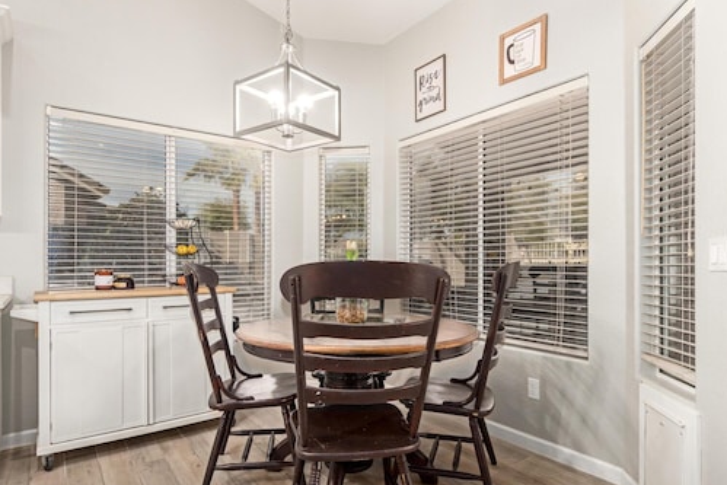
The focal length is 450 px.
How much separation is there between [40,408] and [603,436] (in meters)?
3.03

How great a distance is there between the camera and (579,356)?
8.33 feet

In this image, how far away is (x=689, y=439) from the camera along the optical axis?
5.45ft

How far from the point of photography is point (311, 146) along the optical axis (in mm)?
2522

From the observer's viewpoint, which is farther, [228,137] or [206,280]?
[228,137]

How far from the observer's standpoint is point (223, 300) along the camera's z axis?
3.05 metres

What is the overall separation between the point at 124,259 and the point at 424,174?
2370 mm

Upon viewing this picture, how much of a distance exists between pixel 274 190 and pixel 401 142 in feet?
3.83

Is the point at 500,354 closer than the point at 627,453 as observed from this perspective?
No

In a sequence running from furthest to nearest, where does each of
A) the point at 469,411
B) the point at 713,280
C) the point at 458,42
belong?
1. the point at 458,42
2. the point at 469,411
3. the point at 713,280

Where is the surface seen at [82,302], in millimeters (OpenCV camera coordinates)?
(-1603, 343, 2528)

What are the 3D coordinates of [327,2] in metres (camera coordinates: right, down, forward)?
(-0.29, -1.88, 3.58)

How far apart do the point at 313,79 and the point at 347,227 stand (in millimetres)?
1900

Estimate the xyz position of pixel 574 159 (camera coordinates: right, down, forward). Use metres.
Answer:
(1.21, -0.47, 2.60)

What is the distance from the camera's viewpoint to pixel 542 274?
2.77 metres

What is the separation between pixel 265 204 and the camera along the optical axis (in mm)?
3906

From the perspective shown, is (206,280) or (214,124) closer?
(206,280)

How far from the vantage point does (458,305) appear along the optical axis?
337 centimetres

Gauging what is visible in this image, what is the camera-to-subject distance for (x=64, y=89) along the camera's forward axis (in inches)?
114

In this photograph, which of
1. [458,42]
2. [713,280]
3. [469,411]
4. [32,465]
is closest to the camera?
[713,280]

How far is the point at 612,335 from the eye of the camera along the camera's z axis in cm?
234

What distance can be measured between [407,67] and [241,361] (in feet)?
9.32

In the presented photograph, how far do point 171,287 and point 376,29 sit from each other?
2695mm
